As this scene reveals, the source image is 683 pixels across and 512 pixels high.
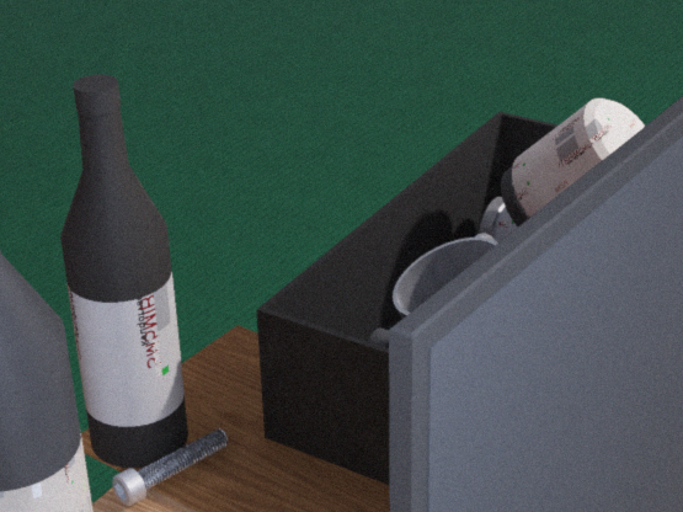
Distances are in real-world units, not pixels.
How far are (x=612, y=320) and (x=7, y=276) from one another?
389 millimetres

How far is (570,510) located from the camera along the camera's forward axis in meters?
0.538

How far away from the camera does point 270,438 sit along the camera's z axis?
3.574 feet

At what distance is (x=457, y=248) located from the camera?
104.1cm

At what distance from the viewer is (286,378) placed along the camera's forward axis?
1.048m

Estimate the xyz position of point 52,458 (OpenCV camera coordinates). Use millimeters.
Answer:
(-169, 118, 814)

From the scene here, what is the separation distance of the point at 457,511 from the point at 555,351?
0.068m

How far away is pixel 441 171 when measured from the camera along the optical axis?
1233 millimetres

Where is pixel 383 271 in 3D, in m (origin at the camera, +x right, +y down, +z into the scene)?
(0.036, 0.013, 1.185)

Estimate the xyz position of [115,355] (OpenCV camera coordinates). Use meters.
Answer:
(-0.164, 0.072, 1.010)

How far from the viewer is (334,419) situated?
1039 millimetres

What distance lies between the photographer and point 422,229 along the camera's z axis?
4.037 ft

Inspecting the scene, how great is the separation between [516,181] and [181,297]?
1817 millimetres

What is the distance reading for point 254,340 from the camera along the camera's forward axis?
3.974 feet

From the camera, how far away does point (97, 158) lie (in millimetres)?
955
